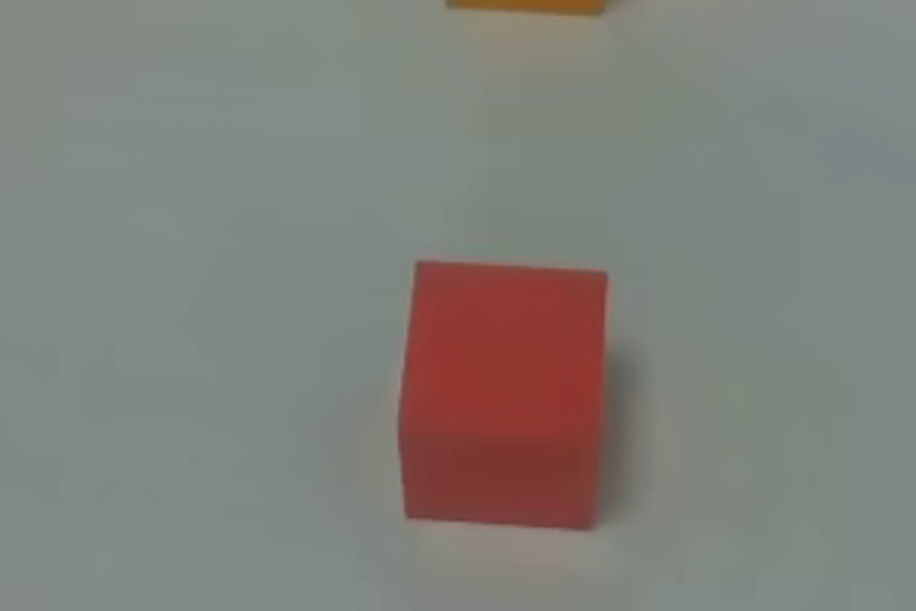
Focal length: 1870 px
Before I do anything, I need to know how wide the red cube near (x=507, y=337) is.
39 mm
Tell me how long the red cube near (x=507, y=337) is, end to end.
55 mm
